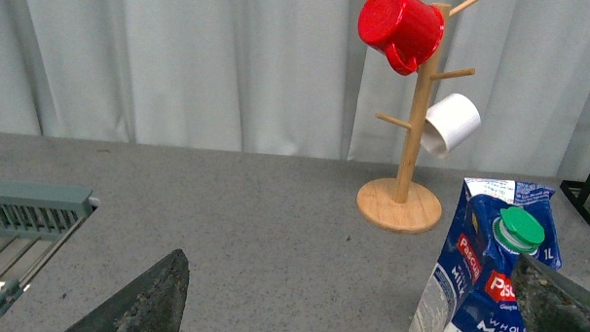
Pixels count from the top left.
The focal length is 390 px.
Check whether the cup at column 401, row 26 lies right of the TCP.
yes

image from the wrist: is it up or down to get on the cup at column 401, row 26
up

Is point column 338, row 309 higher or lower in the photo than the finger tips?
lower

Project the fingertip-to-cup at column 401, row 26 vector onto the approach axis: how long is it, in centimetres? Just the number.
35.0

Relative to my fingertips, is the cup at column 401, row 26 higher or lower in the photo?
higher

